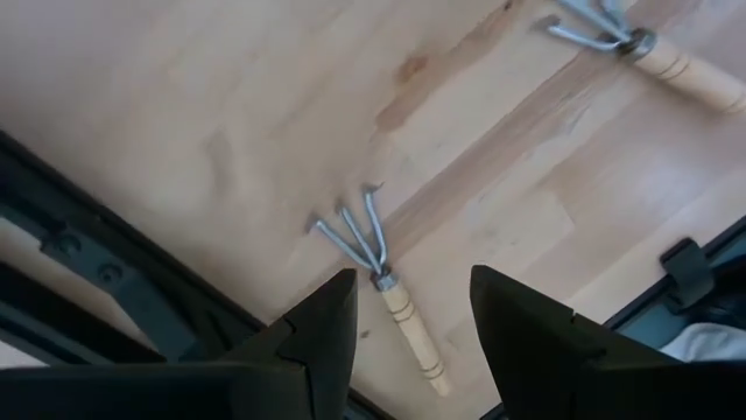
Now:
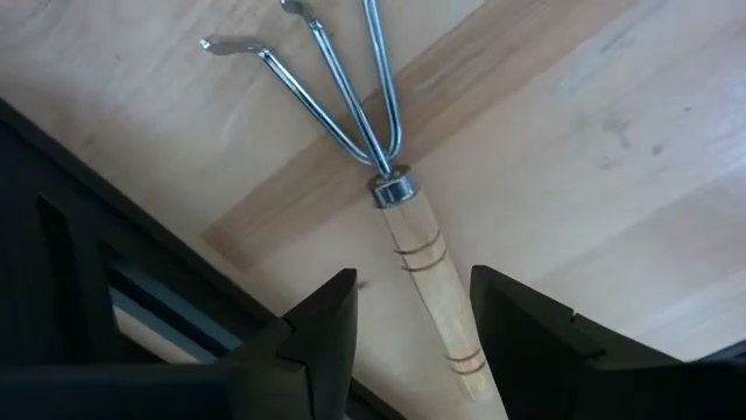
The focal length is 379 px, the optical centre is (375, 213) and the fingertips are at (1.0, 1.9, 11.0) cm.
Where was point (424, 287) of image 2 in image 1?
[405, 330]
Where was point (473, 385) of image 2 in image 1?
[438, 385]
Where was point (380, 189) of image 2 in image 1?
[378, 282]
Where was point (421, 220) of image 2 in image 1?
[401, 293]
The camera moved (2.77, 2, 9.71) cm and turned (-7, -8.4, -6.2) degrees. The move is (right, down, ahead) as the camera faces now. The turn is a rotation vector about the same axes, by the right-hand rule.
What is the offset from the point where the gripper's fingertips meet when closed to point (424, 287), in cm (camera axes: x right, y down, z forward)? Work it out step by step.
In image 1: (405, 330)
Lens distortion: small
Without the rotation = (405, 330) rotated by (7, 8.4, 6.2) degrees = (450, 288)
Shift in x = 450 - 424 = 26 px
Pixels from centre = 450 - 375 = 75 px
Depth = (focal length * move right - pixels from centre * move ahead) / shift = (379 * 2.77 - 75 * 9.71) / 26 = (1049.83 - 728.25) / 26 = 321.58 / 26 = 12.4 cm
Right of the camera = (x - centre x) * depth / focal length = (424 - 375) * 12.4 / 379 = 1.6 cm
Down from the camera = (y - centre y) * depth / focal length = (287 - 213) * 12.4 / 379 = 2.4 cm
Offset = (right, down, depth) - fingertips = (1.6, 2.4, 12.4) - (1.0, 1.9, 11.0) = (0.6, 0.5, 1.4) cm
If I closed now, would that point be between the fingertips? maybe
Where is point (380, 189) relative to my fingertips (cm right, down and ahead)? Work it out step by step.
In image 1: (378, 282)
Lens distortion: small
Without the rotation = (378, 282) rotated by (7, 8.4, 6.2) degrees = (429, 238)
Shift in x = 429 - 380 = 49 px
Pixels from centre = 429 - 375 = 54 px
Depth = (focal length * move right - pixels from centre * move ahead) / shift = (379 * 2.77 - 54 * 9.71) / 49 = (1049.83 - 524.34) / 49 = 525.49 / 49 = 10.7 cm
Right of the camera = (x - centre x) * depth / focal length = (380 - 375) * 10.7 / 379 = 0.1 cm
Down from the camera = (y - centre y) * depth / focal length = (189 - 213) * 10.7 / 379 = -0.7 cm
Offset = (right, down, depth) - fingertips = (0.1, -0.7, 10.7) - (1.0, 1.9, 11.0) = (-0.9, -2.6, -0.3) cm
If I closed now, would that point be between the fingertips? no
